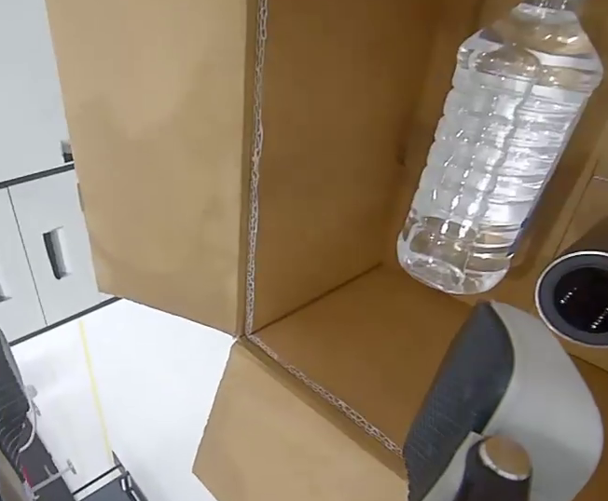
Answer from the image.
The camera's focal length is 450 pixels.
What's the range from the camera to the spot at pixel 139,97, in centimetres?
Around 25.7 centimetres.
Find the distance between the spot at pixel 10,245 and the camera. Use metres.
Around 0.740 metres.
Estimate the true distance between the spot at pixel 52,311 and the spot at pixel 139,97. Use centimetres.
Around 76.7 centimetres.
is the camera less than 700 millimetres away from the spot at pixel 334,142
Yes.
